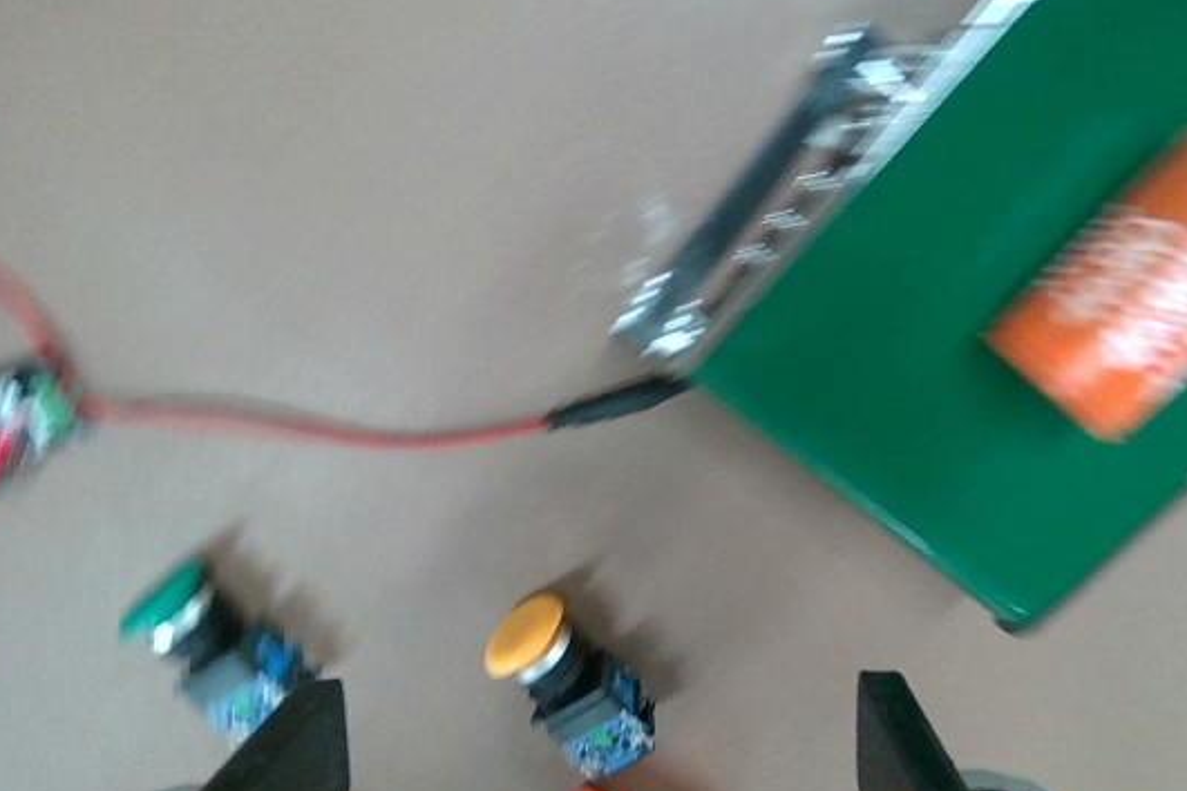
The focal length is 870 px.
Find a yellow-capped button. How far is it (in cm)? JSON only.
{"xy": [571, 671], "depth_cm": 35.9}
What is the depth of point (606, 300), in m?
0.335
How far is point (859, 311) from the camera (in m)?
0.264
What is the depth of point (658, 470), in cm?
35.7
